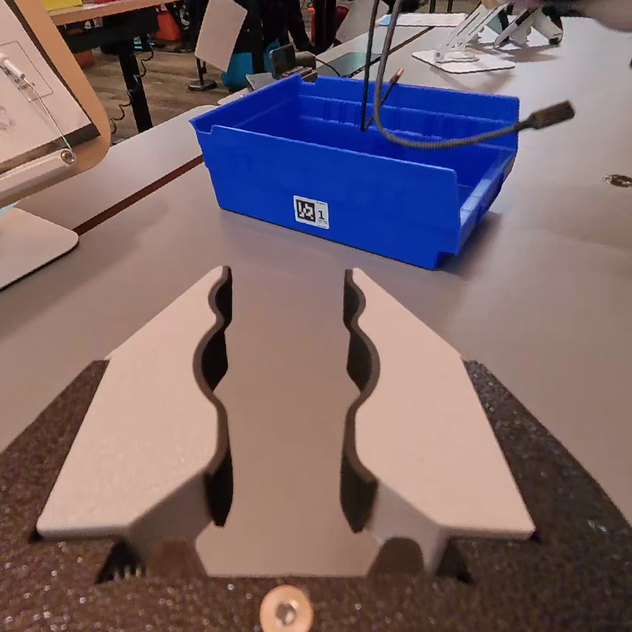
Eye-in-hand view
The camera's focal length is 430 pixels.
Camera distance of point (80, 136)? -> 15.6 inches
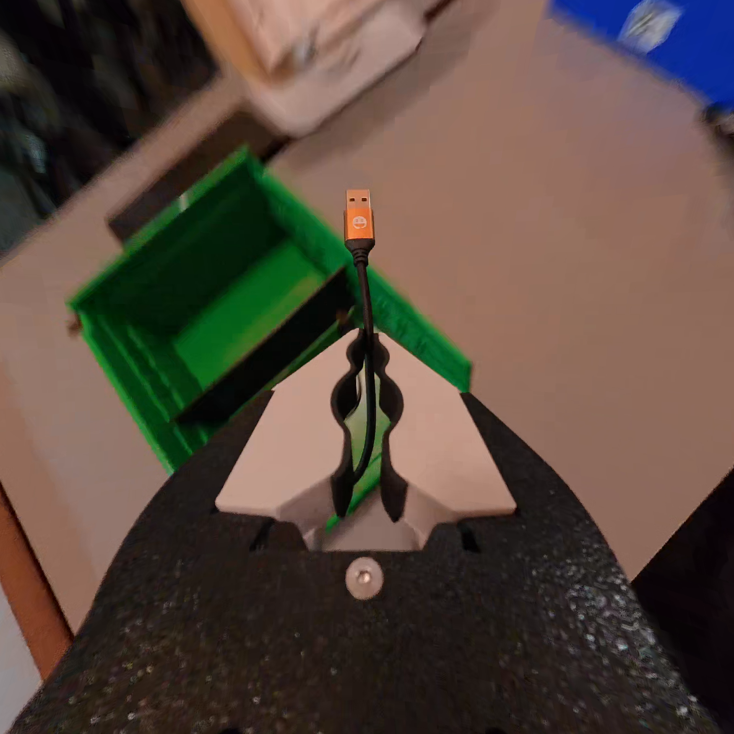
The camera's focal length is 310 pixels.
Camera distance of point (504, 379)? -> 12.1 inches
